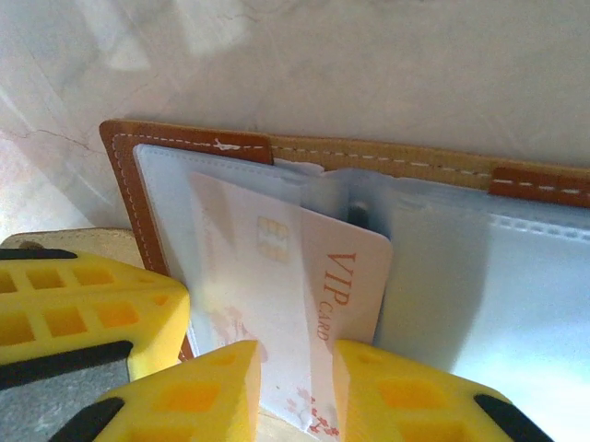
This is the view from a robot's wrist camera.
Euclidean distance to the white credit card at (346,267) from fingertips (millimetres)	30
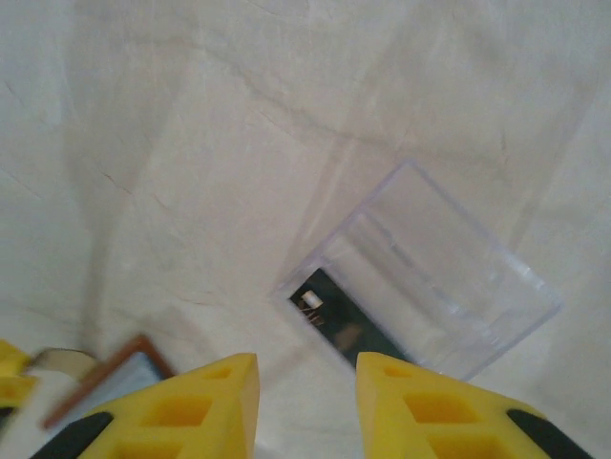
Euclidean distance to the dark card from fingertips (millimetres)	149
